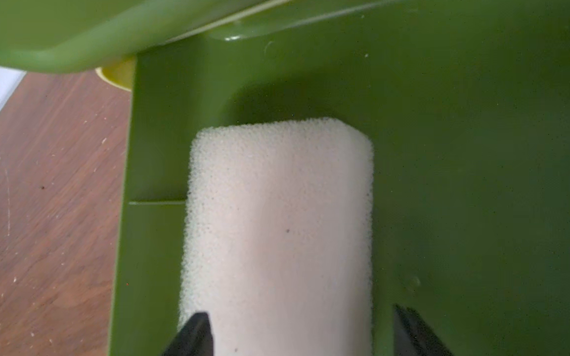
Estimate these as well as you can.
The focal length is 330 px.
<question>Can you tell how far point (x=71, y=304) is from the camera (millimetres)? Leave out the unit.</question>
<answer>257</answer>
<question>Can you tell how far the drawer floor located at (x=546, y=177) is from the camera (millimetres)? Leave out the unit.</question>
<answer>101</answer>
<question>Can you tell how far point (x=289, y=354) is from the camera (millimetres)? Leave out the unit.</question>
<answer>114</answer>
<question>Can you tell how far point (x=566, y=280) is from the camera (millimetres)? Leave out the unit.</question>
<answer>99</answer>
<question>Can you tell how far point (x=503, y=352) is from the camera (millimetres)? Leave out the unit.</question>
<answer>106</answer>
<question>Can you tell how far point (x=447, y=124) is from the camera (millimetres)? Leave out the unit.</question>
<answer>113</answer>
